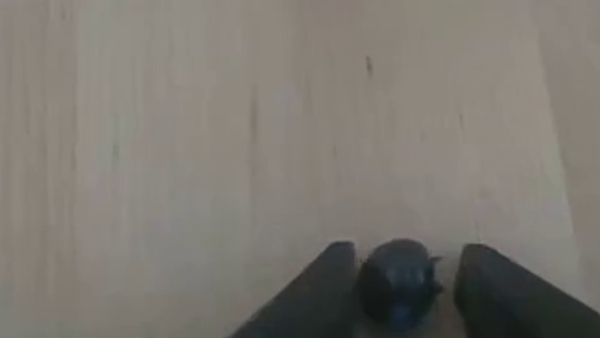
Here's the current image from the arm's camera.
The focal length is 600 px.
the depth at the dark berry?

101 millimeters

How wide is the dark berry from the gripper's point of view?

14 millimeters

